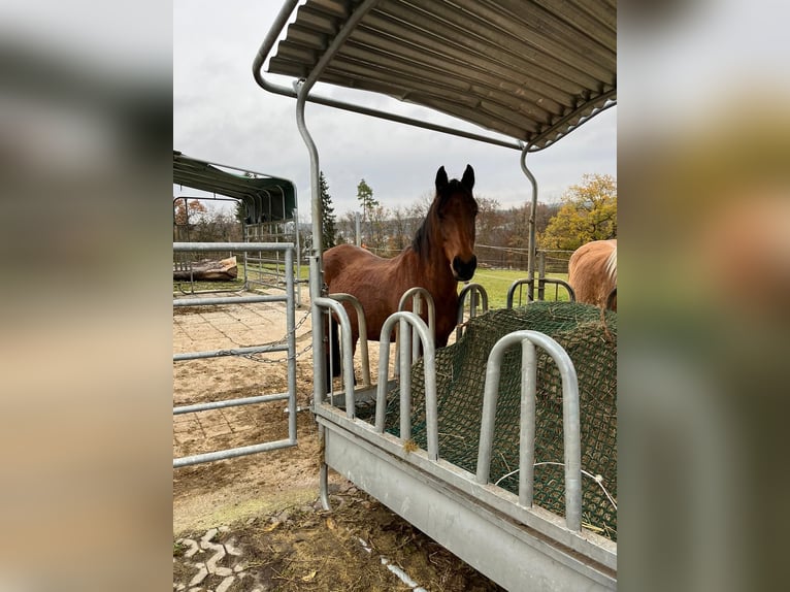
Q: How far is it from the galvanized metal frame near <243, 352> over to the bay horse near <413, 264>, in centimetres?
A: approx 134.2 cm
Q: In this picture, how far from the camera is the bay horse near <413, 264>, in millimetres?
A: About 3706 mm.
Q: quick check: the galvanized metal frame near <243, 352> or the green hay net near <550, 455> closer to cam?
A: The closer one is the green hay net.
